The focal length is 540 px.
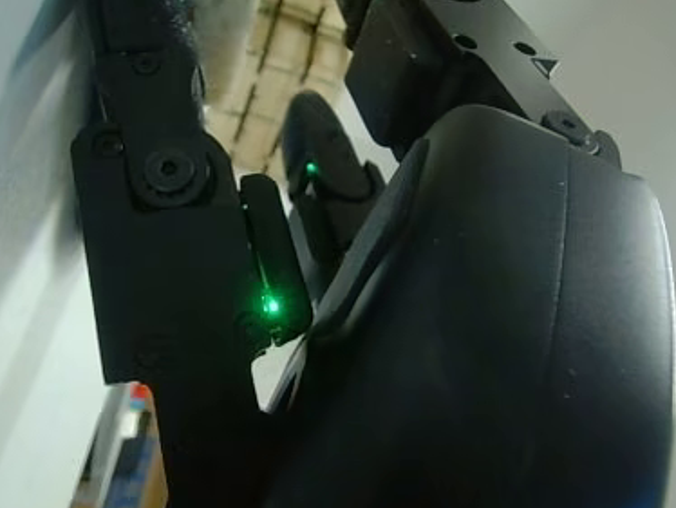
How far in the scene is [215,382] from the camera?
0.238 feet

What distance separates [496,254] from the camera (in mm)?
64

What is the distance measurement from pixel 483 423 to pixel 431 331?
1.0 centimetres

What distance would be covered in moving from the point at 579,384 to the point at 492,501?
0.016 m

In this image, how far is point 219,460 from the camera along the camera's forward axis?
7.0cm

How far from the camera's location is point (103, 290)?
0.240ft

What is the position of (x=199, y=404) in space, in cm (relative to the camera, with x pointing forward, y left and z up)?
(7.1, 1.8, -2.0)

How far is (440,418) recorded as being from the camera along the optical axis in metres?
0.057

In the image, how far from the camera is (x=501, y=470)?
0.057 metres

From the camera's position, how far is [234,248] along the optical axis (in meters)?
0.078

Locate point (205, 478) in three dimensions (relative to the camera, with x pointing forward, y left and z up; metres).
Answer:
(0.069, 0.017, -0.029)

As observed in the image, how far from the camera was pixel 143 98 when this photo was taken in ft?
0.265

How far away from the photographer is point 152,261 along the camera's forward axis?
7.5 centimetres

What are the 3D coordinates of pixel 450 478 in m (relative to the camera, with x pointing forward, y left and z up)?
(0.056, -0.011, -0.022)
